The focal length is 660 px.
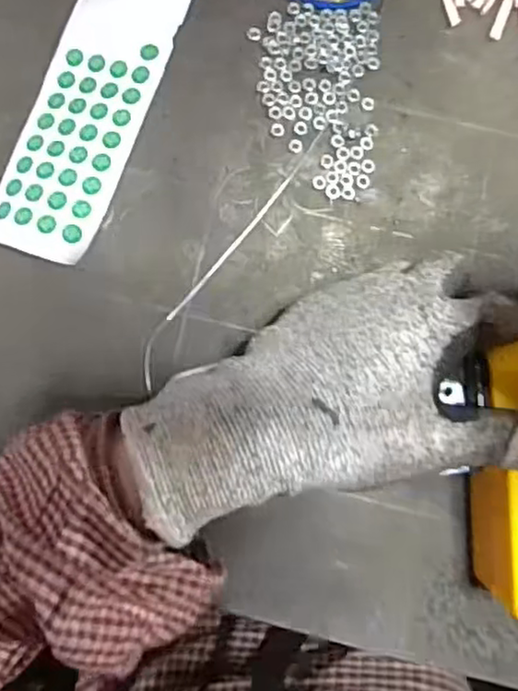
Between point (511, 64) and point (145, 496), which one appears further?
point (511, 64)

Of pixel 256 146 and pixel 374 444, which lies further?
pixel 256 146

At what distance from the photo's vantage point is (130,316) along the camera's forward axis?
1.108 ft

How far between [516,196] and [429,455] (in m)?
0.164

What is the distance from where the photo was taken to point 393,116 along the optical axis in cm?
33.6

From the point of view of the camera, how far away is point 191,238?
0.335 meters

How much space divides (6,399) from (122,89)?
169 mm

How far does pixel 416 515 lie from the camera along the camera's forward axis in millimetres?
340

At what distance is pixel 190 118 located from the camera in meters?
0.331

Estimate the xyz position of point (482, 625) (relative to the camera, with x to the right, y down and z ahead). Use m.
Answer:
(0.104, 0.128, 0.333)

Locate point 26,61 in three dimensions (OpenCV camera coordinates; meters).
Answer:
(-0.125, -0.152, 0.330)

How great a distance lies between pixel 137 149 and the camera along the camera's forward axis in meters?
0.326

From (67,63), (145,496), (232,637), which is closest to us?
(145,496)

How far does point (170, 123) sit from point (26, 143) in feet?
0.248

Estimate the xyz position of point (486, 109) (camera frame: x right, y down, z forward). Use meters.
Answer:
(0.120, -0.126, 0.338)

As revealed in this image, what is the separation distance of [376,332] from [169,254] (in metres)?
0.131

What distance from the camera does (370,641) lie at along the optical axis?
1.086ft

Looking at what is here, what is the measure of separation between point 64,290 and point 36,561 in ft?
0.506

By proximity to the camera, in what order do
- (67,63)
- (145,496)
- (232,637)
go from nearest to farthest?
(145,496) < (67,63) < (232,637)

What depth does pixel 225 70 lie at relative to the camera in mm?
332

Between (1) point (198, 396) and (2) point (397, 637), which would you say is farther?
(2) point (397, 637)

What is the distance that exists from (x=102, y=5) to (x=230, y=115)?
0.092m

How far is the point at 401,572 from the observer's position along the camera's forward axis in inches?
13.27
